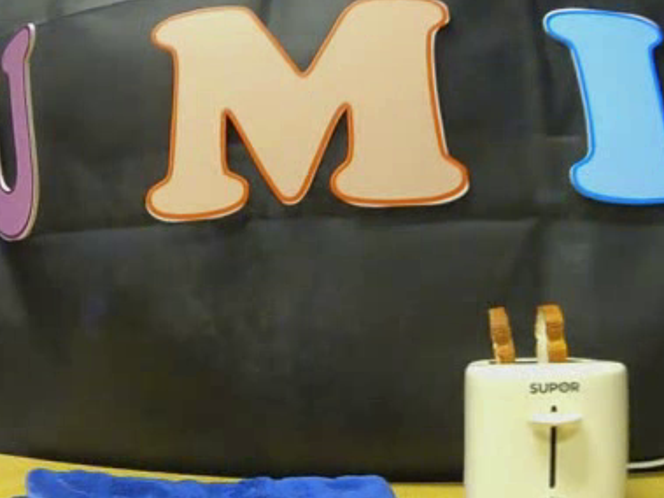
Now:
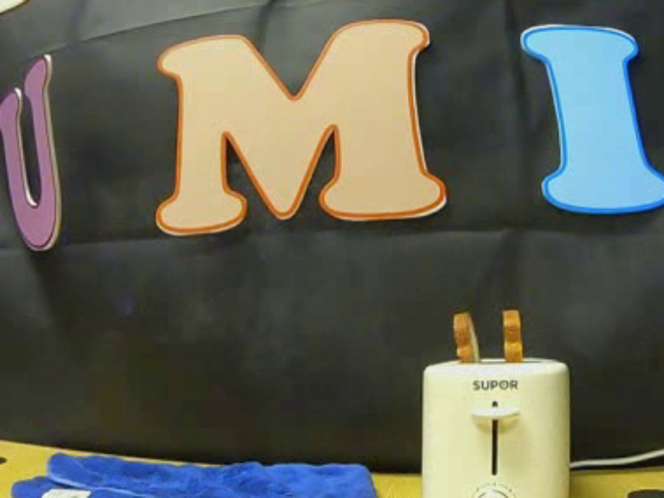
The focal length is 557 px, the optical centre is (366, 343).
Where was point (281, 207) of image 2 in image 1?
[287, 191]
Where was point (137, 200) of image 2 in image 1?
[123, 184]
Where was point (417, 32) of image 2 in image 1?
[436, 9]
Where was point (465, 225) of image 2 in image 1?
[487, 213]
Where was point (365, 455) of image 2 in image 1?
[378, 463]
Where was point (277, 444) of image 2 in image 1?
[277, 452]
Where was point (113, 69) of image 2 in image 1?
[100, 43]
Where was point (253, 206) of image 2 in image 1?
[256, 189]
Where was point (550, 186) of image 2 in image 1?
[578, 174]
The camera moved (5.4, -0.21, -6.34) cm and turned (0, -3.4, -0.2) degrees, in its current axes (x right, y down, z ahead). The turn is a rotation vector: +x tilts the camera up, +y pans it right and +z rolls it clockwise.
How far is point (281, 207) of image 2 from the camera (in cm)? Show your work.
Same point in image 1: (287, 191)
Lens distortion: too large to triangulate
Depth by eye ~ 68.8 cm
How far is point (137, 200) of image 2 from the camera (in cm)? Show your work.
Same point in image 1: (123, 184)
Lens distortion: too large to triangulate
Depth by eye ~ 71.8 cm
